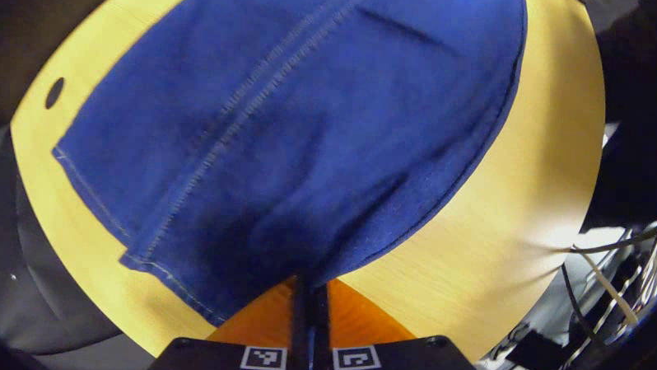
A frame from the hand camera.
[INFO] the yellow wooden table at (510, 206) ↔ the surface at (398, 2) distance (centimeters): 21.9
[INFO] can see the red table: nope
